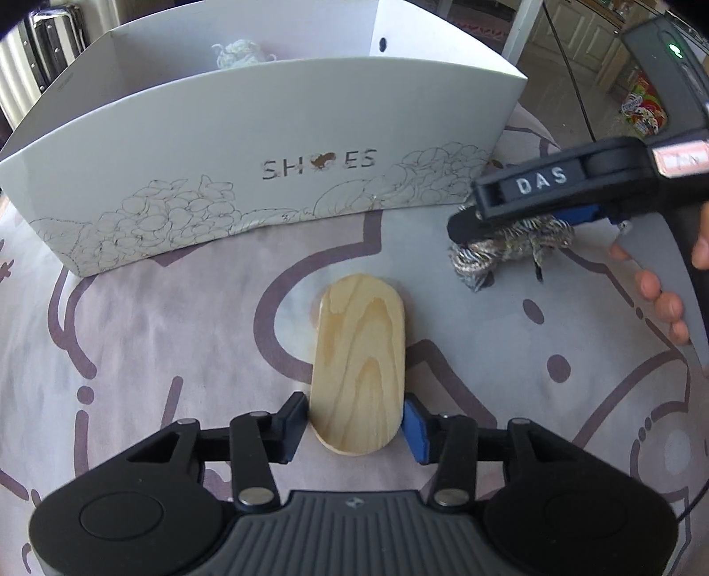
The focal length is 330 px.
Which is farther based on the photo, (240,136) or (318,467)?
(318,467)

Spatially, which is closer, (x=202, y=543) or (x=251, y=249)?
(x=202, y=543)

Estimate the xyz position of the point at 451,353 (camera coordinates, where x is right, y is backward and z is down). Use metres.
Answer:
(0.056, -0.182, 0.018)

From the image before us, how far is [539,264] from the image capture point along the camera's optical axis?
20.7 cm

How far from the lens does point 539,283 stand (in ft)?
0.695

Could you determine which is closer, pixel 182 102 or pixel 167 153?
pixel 182 102

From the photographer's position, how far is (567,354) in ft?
0.626

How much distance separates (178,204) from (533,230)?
0.705ft

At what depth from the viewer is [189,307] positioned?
0.177m

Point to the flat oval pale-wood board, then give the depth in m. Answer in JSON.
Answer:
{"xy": [357, 361], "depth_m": 0.149}

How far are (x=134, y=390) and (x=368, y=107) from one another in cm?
19.3

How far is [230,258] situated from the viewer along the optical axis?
0.631 ft

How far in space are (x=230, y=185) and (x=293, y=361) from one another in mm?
100

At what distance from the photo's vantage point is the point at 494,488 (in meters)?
0.150

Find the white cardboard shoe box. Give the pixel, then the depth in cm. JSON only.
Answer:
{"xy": [265, 146], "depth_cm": 14.1}

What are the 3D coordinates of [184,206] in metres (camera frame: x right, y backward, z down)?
(-0.093, -0.158, -0.064)

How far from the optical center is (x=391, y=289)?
165 mm

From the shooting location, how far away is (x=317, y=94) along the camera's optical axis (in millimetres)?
120

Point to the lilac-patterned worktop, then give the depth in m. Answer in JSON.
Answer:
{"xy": [154, 336], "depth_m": 0.167}

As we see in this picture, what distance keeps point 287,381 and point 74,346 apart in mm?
150
